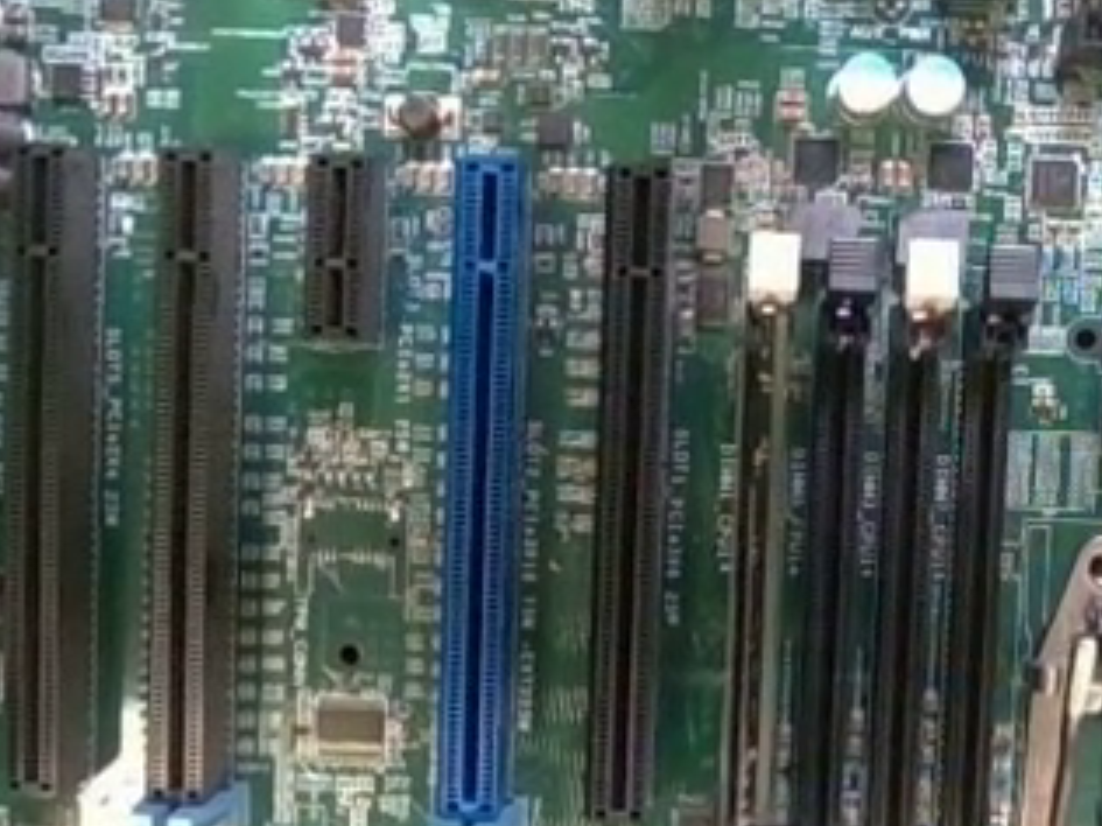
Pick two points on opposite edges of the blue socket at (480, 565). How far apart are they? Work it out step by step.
Actual size ≈ 8.9 cm
Opposite edges: (474, 824), (492, 156)
Size in the image = √((492 - 474)² + (824 - 156)²) = 668 px
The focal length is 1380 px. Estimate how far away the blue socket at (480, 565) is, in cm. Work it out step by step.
Distance from the camera = focal length · actual size / size in the image = 1380 · 8.9 / 668 = 18.4 cm
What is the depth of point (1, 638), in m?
0.194
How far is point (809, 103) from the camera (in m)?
0.190
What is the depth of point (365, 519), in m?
0.194
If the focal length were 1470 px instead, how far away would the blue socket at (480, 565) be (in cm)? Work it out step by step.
Distance from the camera = focal length · actual size / size in the image = 1470 · 8.9 / 668 = 19.6 cm
